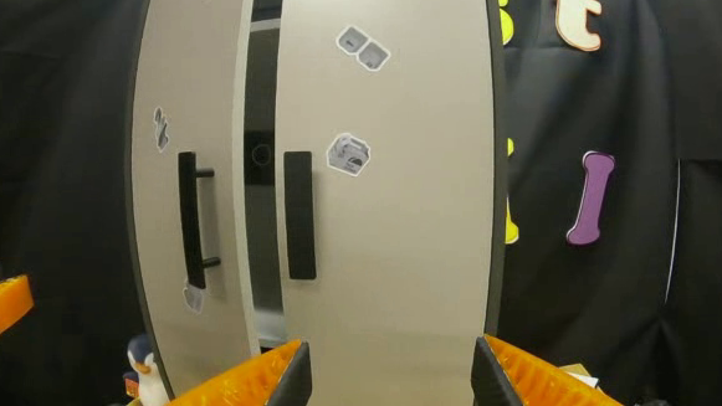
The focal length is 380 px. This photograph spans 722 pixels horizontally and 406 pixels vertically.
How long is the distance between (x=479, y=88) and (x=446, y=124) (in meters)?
0.059

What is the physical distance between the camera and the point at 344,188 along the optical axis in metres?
0.390

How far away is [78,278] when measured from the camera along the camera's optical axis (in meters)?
0.723

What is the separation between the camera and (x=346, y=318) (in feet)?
1.313

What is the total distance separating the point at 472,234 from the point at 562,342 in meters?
0.894

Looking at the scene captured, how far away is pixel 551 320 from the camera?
3.174ft

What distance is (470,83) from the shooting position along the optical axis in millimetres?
365

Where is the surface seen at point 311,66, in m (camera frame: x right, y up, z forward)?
(-0.055, 0.169, 0.382)

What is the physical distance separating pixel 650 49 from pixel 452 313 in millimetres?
1162

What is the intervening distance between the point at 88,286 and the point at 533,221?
120.3 cm

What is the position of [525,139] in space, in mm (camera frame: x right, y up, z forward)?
(427, 193, 910)

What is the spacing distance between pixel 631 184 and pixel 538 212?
329 millimetres

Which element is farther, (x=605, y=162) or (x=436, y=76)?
(x=605, y=162)

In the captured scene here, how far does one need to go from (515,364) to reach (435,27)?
14.66 inches

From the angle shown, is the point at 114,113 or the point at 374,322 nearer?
the point at 374,322

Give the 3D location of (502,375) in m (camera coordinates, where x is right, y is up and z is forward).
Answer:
(0.048, -0.066, 0.108)

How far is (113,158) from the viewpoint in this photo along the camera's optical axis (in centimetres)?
76.7

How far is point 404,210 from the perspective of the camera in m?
0.386

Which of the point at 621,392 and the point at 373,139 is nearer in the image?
the point at 373,139

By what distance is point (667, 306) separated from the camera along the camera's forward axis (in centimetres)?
84.8

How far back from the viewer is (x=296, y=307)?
402 millimetres
